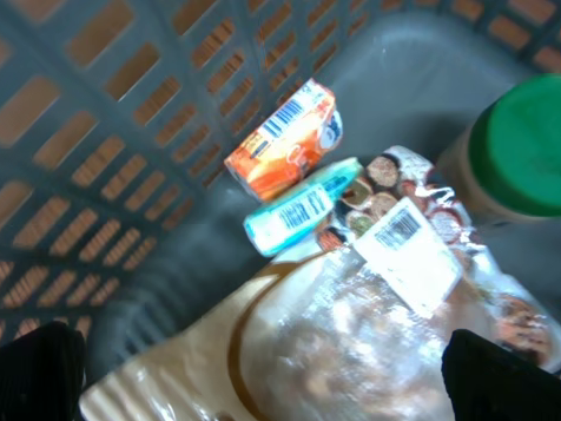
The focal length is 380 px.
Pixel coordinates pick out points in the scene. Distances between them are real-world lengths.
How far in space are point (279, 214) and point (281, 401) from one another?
0.096 metres

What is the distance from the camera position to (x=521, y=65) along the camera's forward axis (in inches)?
10.61

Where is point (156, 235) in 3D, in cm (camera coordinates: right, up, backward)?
(-8.1, -1.6, -24.4)

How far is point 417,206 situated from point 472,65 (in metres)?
0.143

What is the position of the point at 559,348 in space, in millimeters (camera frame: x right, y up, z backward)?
(153, -76, -218)

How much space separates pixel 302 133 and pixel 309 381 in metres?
0.136

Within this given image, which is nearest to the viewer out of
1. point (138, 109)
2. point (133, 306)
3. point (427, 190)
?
point (138, 109)

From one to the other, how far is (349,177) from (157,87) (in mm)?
113

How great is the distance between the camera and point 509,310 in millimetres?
211

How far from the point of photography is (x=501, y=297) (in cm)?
21.1

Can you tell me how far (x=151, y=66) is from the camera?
5.90 inches

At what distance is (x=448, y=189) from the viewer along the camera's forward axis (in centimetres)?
21.2

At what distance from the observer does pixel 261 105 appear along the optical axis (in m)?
0.239

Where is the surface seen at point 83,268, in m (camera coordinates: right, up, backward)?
(-0.110, -0.032, -0.206)

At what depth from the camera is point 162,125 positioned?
0.589 ft

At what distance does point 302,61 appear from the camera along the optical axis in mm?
243

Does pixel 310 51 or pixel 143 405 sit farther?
pixel 310 51

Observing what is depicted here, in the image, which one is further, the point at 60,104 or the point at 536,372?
the point at 60,104

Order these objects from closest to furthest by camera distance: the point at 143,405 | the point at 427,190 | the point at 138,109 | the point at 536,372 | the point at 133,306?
the point at 536,372
the point at 138,109
the point at 143,405
the point at 427,190
the point at 133,306

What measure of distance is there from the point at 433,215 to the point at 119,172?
0.531 ft

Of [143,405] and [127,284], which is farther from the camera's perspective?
[127,284]

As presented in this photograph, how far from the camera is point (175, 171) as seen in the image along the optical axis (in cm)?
21.4

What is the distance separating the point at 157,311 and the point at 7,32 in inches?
7.96
